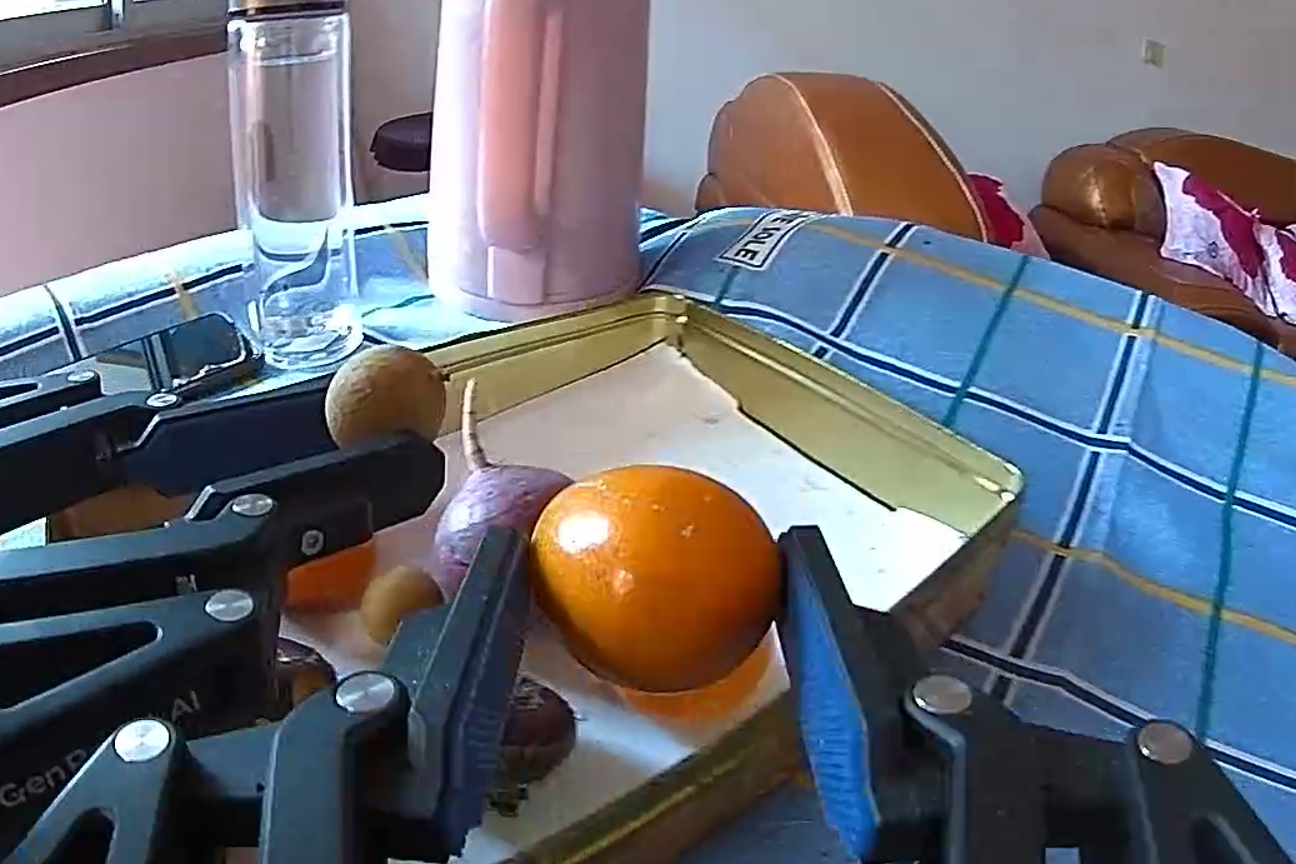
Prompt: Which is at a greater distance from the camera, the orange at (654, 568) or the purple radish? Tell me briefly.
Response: The more distant is the purple radish.

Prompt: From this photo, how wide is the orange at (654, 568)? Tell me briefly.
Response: I'd estimate 0.035 m.

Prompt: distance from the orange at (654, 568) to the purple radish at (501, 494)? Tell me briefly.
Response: roughly 0.120 m

